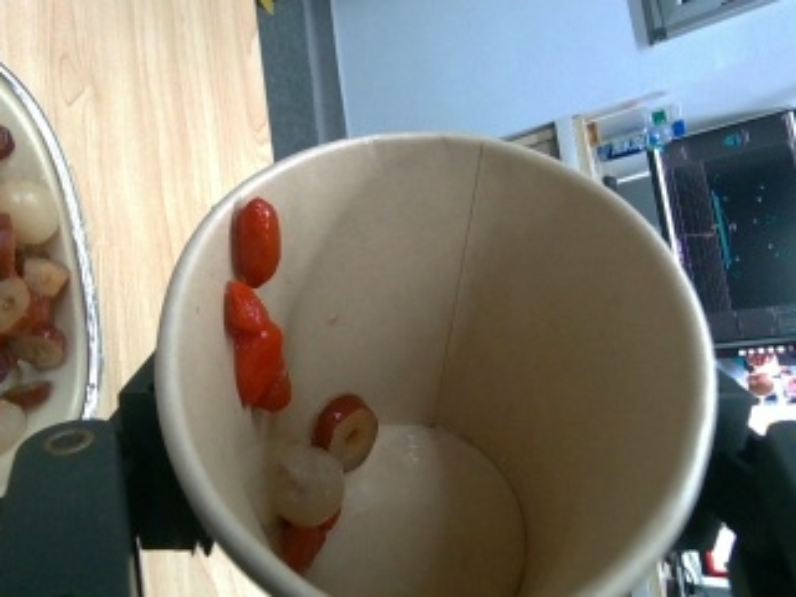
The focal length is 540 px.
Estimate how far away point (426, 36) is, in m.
1.507
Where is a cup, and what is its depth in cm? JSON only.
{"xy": [533, 309], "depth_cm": 11.0}
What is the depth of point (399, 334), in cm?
13.5
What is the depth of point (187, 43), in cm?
41.2
